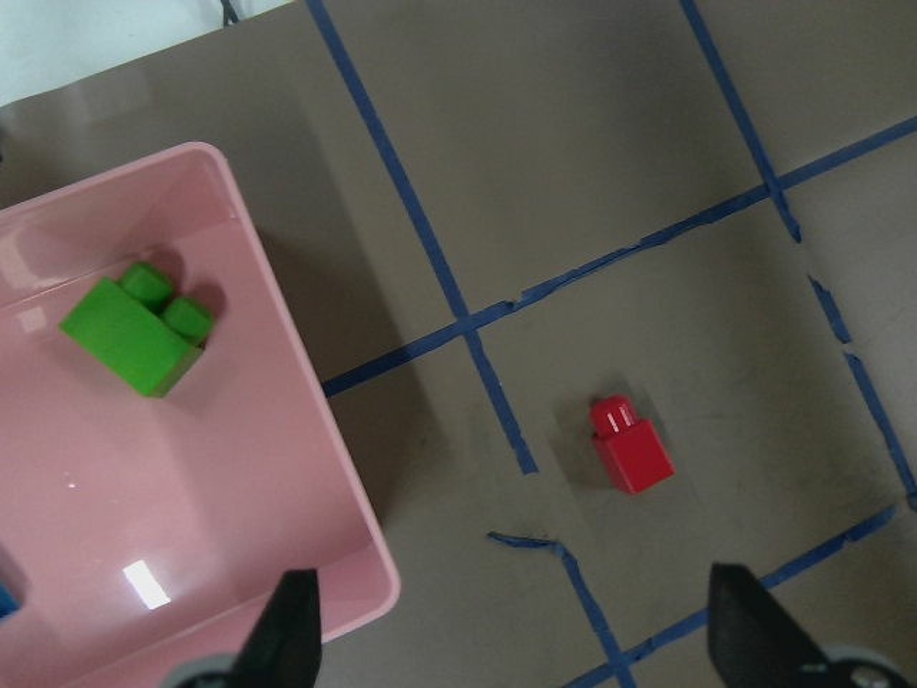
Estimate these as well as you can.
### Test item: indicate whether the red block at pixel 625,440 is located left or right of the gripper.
right

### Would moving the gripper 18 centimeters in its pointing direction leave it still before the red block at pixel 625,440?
yes

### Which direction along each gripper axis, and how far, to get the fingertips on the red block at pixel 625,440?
8.7 centimeters right, then 2.8 centimeters down, then 24.5 centimeters forward

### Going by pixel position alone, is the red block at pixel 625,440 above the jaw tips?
yes

